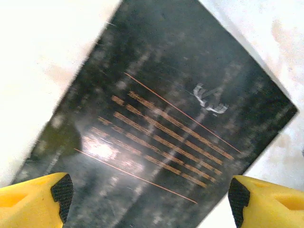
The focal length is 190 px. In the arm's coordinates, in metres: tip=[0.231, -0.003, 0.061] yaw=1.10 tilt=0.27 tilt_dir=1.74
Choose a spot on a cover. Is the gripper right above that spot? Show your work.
Cover: at (156, 109)
Where the gripper would land: (139, 152)
Error right in the image ≈ 0.011 m
Error up in the image ≈ 0.029 m
Image right, in the arm's axes = (cos(yaw), sin(yaw)) = (cos(1.10), sin(1.10)) = (0.454, 0.891)
Image up, in the arm's axes = (-sin(yaw), cos(yaw)) = (-0.891, 0.454)
Move = error right * image right + error up * image up = 0.011 * (0.454, 0.891) + 0.029 * (-0.891, 0.454) = (-0.021, 0.023) m
New position = tip + move = (0.231, -0.003) + (-0.021, 0.023) = (0.210, 0.020) m
Length of the move = sqrt((-0.021)^2 + 0.023^2) = 0.031 m
Lined up (within 0.02 m)? 0.031 >= 0.02, so no
